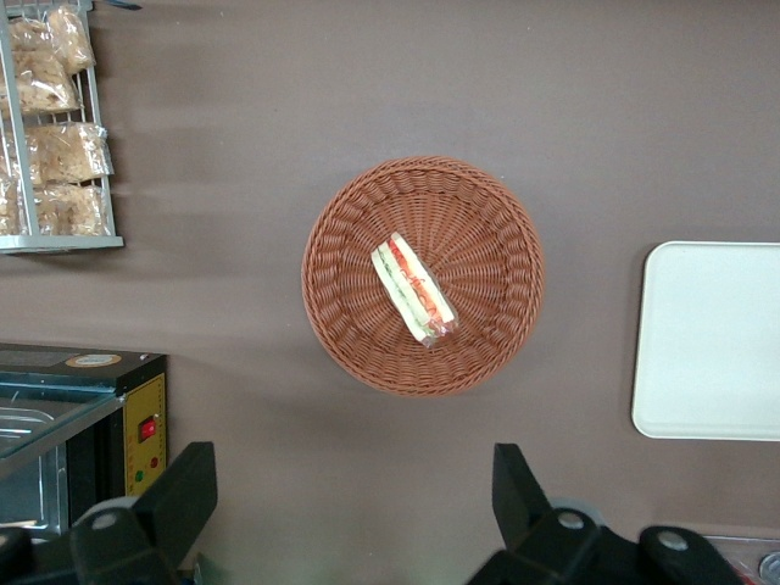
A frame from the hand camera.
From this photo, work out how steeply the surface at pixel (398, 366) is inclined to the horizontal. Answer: 47 deg
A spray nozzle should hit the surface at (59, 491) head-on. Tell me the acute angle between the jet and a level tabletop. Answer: 76 deg
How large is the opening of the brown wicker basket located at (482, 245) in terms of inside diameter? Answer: 27.6 centimetres
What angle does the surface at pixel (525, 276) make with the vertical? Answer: 30 deg
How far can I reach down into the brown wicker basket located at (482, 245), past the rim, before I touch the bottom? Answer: 4.4 centimetres
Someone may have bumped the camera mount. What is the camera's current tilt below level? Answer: 83 deg
